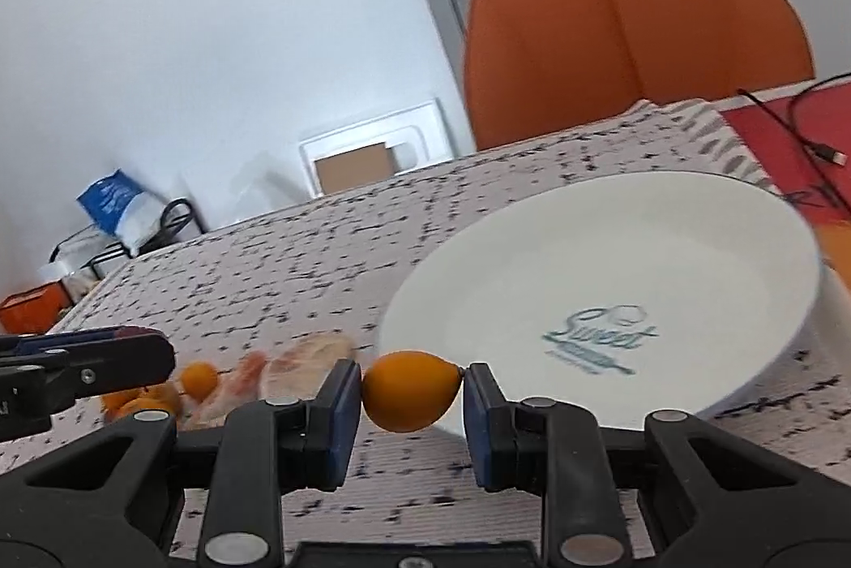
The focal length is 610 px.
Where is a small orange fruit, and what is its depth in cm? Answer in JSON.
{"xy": [409, 388], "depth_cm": 13.1}
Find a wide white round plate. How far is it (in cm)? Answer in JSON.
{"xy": [626, 296], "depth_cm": 29.1}
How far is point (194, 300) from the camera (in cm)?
49.2
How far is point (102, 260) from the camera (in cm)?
204.6
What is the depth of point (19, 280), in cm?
235.1
